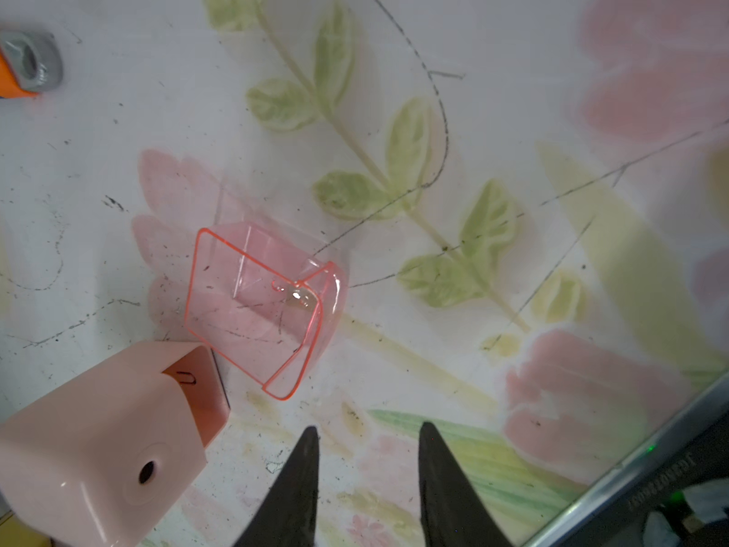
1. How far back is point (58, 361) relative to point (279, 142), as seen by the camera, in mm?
108mm behind.
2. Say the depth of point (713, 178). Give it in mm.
It's about 93mm away.
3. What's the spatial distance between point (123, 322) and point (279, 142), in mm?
Roughly 161mm.
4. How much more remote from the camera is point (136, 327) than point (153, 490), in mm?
It's 66mm deeper.
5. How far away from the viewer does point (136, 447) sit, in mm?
The depth is 127mm.
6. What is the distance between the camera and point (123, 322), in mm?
200mm, roughly.
